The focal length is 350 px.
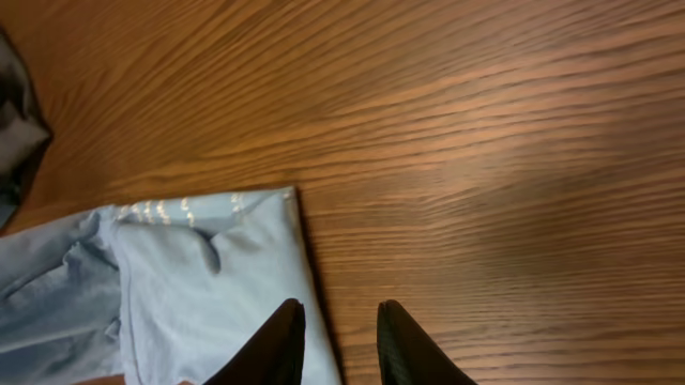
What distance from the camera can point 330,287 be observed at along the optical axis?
27.6 cm

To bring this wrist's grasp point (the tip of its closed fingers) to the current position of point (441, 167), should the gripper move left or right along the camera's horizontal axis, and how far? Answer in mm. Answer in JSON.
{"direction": "right", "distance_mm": 67}

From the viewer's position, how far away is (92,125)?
390mm

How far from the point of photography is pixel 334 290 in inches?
10.81

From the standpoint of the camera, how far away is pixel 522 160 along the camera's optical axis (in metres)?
0.21

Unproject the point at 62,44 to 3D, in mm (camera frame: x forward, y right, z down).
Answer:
(400, -322, -171)

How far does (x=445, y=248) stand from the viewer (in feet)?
0.77

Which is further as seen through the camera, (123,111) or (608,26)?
(123,111)

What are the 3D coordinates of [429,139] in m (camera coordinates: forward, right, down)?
(0.230, 0.060, -0.034)

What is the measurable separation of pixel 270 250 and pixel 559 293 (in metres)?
0.20

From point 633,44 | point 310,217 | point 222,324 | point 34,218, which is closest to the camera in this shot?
point 633,44

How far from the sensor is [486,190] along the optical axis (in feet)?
0.71

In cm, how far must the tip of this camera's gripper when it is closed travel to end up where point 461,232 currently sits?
15.5

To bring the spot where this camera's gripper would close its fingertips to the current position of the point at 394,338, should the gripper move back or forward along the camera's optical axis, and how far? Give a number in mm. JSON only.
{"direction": "back", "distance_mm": 24}

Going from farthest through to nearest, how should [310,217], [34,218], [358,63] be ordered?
[34,218] → [310,217] → [358,63]

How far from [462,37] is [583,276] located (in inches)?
6.28

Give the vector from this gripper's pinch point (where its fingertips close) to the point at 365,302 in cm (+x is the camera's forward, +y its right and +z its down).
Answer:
(16.9, 2.0, 5.0)

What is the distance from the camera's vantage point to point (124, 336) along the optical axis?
37.9cm

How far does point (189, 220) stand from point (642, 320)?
34.1cm

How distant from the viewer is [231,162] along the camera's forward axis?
30.6 cm

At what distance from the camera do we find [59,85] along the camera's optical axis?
1.347 ft

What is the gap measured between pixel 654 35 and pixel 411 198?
0.503 feet

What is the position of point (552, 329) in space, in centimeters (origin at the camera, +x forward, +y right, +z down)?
(21.0, 13.0, 8.5)

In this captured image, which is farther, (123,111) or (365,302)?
(123,111)

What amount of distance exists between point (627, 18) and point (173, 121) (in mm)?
346

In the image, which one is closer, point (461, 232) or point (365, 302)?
point (461, 232)

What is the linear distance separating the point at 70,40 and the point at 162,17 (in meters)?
0.16
